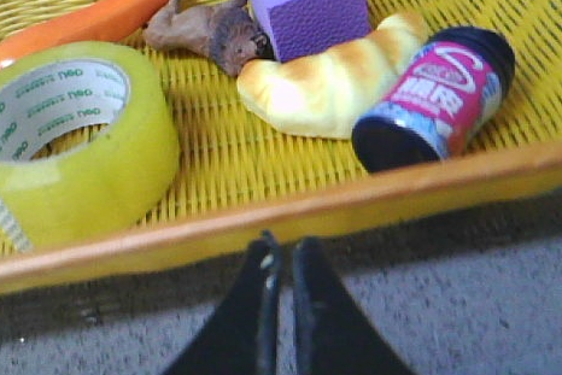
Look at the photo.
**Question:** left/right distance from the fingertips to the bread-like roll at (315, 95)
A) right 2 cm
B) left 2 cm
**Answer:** A) right 2 cm

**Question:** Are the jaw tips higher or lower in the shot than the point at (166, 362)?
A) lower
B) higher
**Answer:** B) higher

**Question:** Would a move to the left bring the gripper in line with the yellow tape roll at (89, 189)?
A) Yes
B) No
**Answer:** A) Yes

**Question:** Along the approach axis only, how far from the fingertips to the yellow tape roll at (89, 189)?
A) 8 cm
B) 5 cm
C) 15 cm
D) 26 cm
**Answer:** C) 15 cm

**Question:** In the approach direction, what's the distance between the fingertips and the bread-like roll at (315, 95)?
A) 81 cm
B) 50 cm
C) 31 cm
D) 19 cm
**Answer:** D) 19 cm

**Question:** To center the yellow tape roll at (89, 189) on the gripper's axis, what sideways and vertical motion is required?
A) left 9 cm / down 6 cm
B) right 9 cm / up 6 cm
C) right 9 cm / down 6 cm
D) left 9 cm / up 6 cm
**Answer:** A) left 9 cm / down 6 cm

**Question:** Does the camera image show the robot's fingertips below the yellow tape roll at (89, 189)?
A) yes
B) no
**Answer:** A) yes

